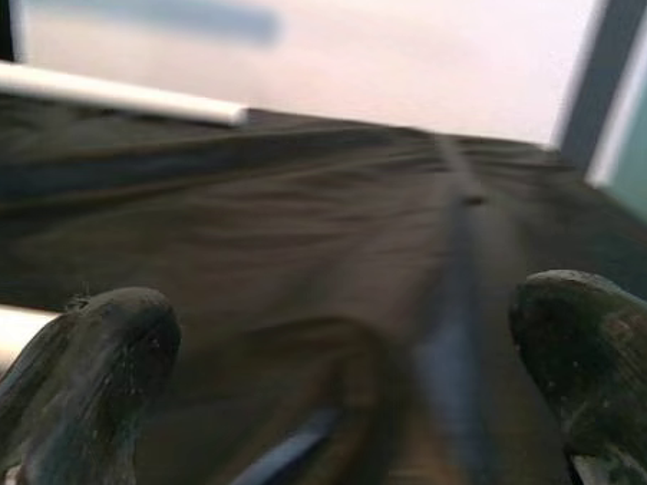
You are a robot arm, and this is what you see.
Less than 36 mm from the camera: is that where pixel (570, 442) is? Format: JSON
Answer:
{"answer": false}
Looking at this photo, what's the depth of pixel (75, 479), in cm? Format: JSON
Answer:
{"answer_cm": 6.3}
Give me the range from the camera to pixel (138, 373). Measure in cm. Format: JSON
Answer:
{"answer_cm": 8.0}
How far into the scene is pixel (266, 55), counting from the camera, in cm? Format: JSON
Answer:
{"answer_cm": 81.3}
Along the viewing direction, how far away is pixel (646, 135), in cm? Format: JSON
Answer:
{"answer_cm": 84.9}
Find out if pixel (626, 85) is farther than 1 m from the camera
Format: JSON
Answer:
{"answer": false}
